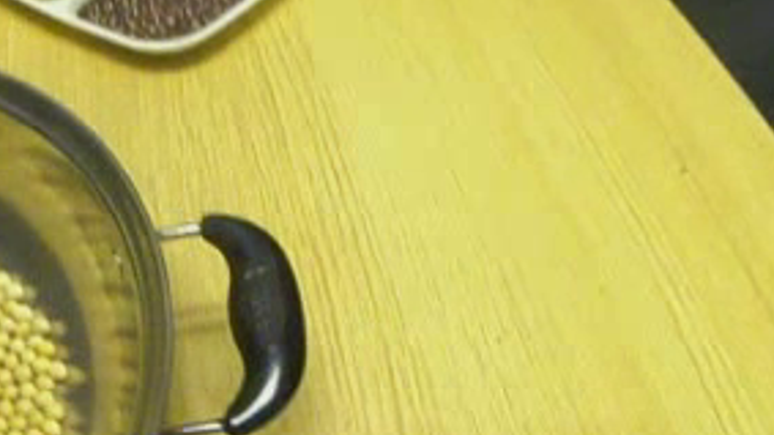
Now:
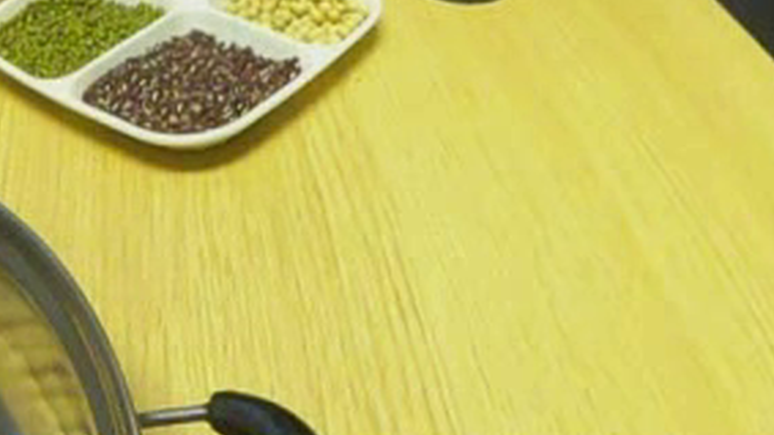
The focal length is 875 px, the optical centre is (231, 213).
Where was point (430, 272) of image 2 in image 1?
[359, 147]
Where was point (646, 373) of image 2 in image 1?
[528, 222]
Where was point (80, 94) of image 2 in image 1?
[74, 11]
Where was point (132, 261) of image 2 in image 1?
[125, 142]
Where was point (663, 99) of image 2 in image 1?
[554, 15]
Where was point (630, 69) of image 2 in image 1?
out of view
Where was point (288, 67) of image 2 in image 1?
out of view
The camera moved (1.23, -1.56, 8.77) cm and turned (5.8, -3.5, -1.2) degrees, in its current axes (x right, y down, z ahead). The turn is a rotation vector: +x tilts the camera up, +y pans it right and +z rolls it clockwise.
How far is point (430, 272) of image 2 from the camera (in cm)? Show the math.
Same point in image 1: (359, 147)
Lens distortion: too large to triangulate
Estimated depth ≈ 29.4 cm
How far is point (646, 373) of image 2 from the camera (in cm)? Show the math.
Same point in image 1: (528, 222)
Lens distortion: too large to triangulate
Estimated depth ≈ 25.5 cm
